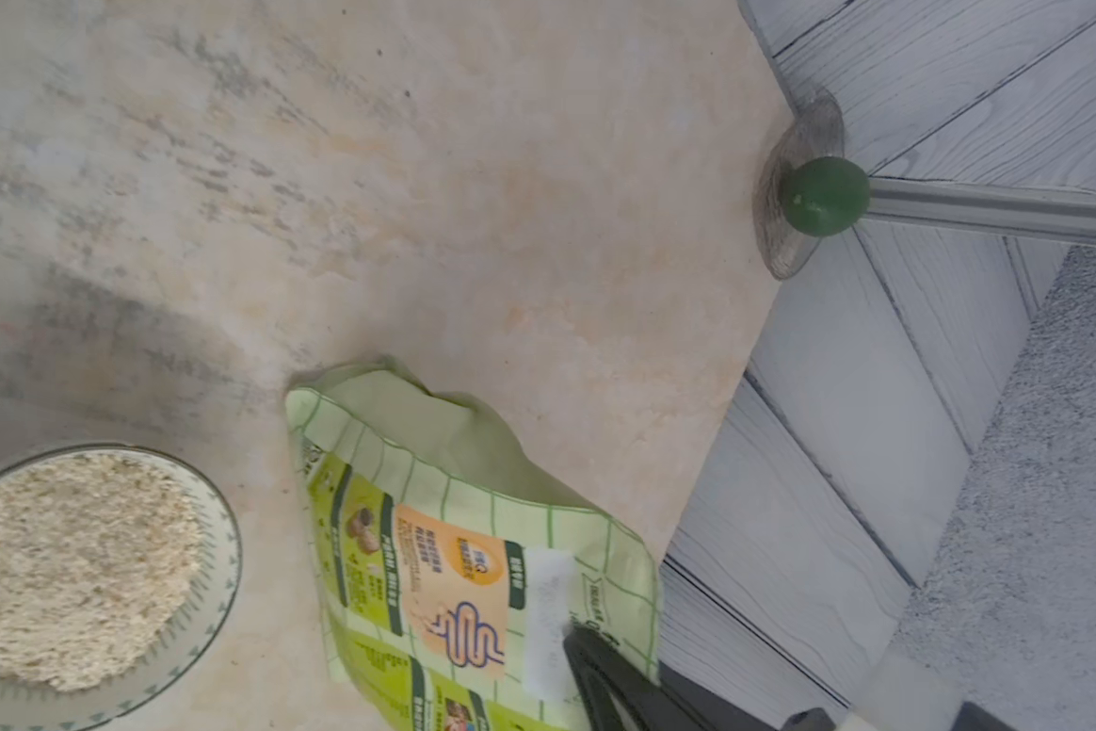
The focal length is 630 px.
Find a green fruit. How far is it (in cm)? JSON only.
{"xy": [827, 185], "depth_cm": 55.6}
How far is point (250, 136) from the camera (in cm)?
28.5
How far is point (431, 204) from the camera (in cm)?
36.2
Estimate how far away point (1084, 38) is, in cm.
47.2
